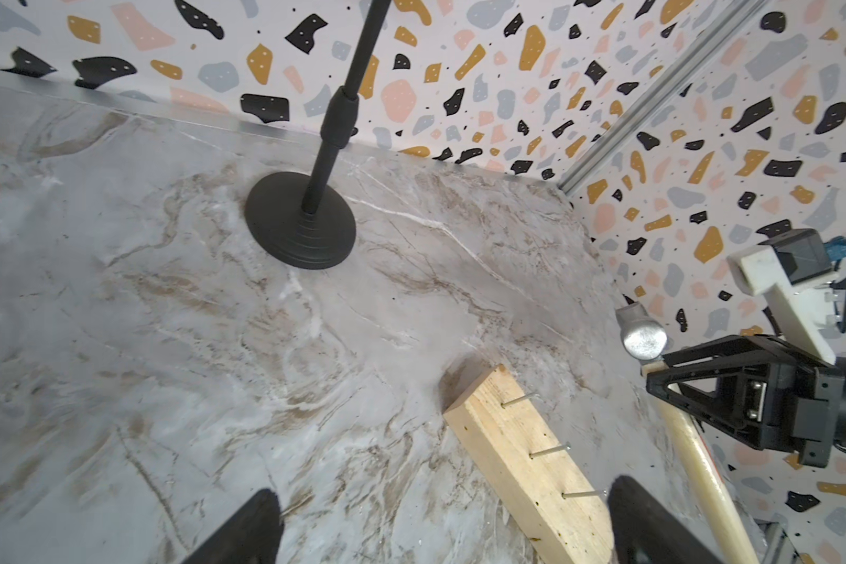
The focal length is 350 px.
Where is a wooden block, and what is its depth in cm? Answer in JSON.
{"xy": [565, 525], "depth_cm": 33.2}
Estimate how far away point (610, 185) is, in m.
0.771
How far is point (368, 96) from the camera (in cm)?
47.6
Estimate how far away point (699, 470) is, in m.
0.290
